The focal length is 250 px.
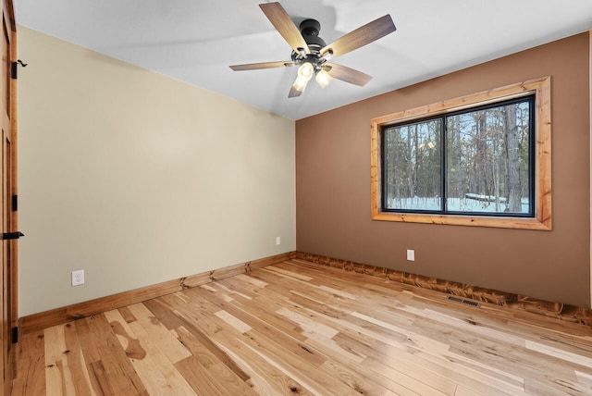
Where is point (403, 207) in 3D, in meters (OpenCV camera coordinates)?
(1.35, 0.12, 3.14)

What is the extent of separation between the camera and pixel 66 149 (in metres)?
2.05

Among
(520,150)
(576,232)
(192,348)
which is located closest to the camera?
(192,348)

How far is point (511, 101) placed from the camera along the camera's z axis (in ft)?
7.85

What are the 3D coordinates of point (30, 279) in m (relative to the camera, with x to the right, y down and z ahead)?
(-1.99, 0.61, 1.87)

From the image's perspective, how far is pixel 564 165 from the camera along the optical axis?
2.06m

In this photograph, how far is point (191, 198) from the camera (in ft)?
9.39

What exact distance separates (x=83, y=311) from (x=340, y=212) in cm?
292

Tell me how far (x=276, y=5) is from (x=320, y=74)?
692 millimetres

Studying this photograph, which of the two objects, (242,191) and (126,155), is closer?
(126,155)

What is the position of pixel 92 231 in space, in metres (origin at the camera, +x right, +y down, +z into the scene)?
(-1.77, 0.29, 2.18)

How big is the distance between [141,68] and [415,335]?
3.39 metres

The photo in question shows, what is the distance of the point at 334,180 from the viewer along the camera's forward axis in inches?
143

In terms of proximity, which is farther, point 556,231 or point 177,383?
point 556,231

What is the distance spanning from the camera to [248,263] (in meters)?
3.43

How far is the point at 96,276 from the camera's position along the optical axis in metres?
2.19

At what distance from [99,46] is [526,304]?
4.33 m

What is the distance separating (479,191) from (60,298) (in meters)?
3.93

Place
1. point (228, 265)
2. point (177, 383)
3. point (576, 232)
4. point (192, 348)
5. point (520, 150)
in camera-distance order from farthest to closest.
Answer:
point (228, 265)
point (520, 150)
point (576, 232)
point (192, 348)
point (177, 383)

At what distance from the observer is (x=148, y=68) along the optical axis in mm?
2500

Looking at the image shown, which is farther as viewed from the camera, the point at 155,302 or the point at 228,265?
the point at 228,265

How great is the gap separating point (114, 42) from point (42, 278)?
196 cm

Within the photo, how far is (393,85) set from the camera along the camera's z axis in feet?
9.56
